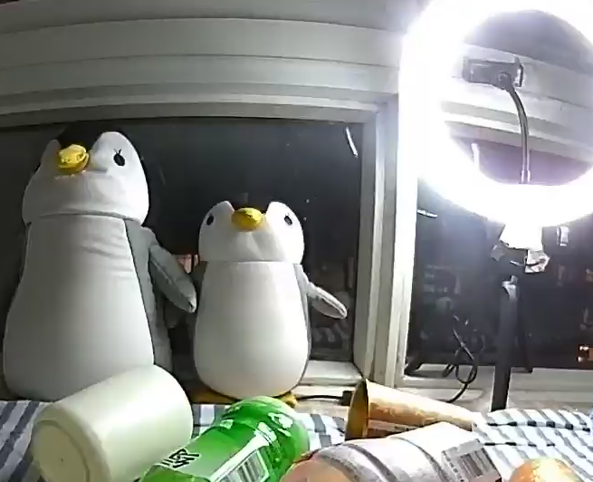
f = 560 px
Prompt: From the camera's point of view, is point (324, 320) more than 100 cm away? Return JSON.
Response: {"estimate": false}

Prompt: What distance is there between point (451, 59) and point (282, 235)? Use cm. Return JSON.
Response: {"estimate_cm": 28.4}

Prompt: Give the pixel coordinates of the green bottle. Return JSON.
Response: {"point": [223, 481]}

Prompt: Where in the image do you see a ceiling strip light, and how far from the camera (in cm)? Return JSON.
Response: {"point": null, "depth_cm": null}

